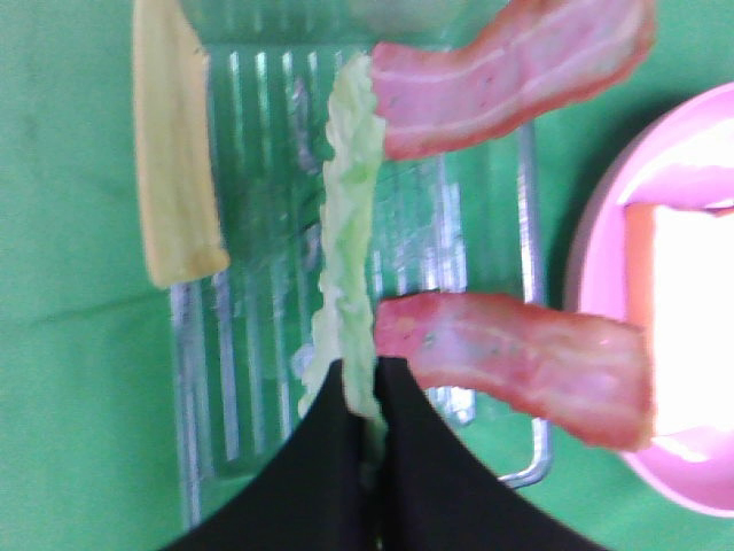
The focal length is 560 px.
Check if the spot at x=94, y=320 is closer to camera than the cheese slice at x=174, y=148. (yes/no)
No
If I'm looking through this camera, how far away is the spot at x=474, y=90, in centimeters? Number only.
23.5
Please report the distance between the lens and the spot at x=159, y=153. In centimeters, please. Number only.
16.2
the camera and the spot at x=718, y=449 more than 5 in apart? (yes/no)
Yes
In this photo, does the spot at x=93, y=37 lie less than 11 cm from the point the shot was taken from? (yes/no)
No
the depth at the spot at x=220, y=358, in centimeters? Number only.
23.0
